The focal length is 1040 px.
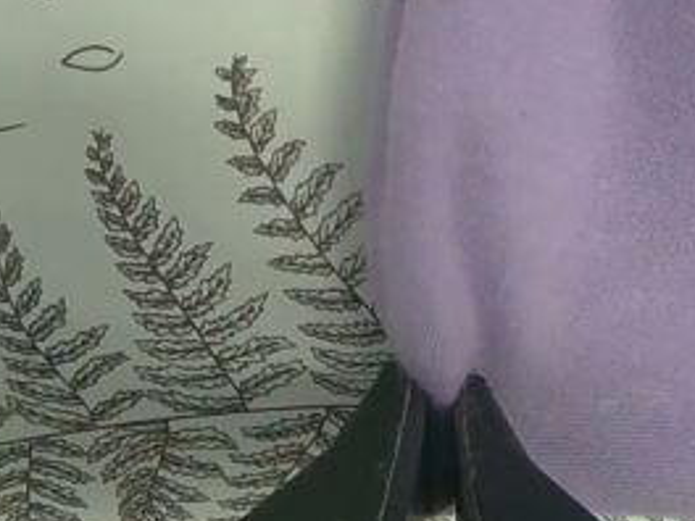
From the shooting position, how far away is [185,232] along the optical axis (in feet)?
0.456

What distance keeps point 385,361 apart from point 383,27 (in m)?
0.048

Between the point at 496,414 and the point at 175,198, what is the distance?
5.0cm

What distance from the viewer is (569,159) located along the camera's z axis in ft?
0.448

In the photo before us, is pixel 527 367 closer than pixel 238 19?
No

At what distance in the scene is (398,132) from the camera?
13.3 cm

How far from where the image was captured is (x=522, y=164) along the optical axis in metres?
0.136

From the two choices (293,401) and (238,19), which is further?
(293,401)

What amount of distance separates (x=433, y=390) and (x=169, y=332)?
38 mm

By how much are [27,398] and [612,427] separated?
0.277 feet

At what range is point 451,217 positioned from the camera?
138 mm

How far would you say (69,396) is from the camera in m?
0.148

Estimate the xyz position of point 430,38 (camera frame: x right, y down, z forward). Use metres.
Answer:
(0.010, -0.028, 0.128)

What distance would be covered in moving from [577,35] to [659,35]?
1.1 cm

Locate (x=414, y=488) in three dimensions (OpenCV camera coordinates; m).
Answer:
(0.008, 0.028, 0.127)

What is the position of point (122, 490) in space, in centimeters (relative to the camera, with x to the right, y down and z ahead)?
(-3.3, 3.4, 15.5)

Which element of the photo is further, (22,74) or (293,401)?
(293,401)

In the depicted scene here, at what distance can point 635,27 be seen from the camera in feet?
0.426

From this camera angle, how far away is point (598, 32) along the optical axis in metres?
0.130

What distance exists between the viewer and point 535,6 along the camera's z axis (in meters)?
0.128

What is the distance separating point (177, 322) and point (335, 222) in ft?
0.085
